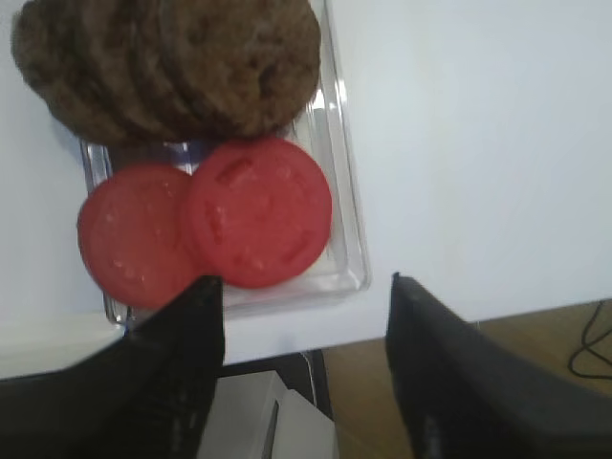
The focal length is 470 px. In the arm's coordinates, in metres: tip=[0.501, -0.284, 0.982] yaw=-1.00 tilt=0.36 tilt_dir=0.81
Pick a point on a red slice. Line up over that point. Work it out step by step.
Red slice: at (260, 198)
Spot straight below the gripper: (326, 251)
Gap right in the image: about -0.036 m
Gap up in the image: about 0.029 m
Image right, in the arm's axes = (cos(yaw), sin(yaw)) = (cos(-1.00), sin(-1.00)) = (0.540, -0.841)
Image up, in the arm's axes = (-sin(yaw), cos(yaw)) = (0.841, 0.540)
Move = gap right * image right + gap up * image up = -0.036 * (0.540, -0.841) + 0.029 * (0.841, 0.540) = (0.005, 0.046) m
New position = tip + move = (0.501, -0.284) + (0.005, 0.046) = (0.506, -0.238) m
Distance to move = sqrt(0.005^2 + 0.046^2) = 0.046 m
Already lined up (within 0.02 m)? 0.046 >= 0.02, so no
